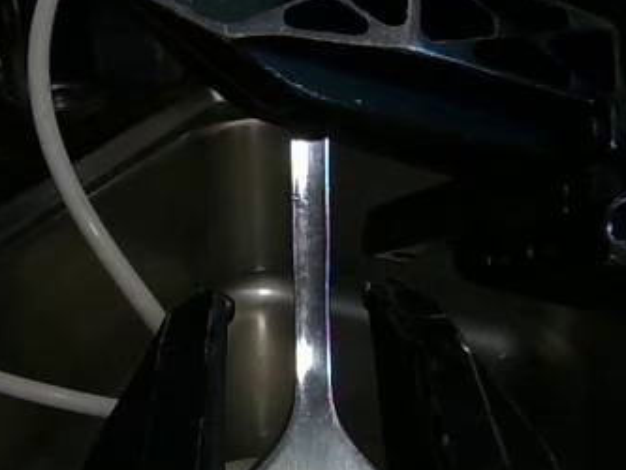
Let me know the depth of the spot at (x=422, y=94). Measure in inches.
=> 3.9 inches
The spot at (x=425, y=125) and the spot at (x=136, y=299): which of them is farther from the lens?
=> the spot at (x=136, y=299)
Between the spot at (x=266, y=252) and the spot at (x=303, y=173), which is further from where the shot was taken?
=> the spot at (x=266, y=252)
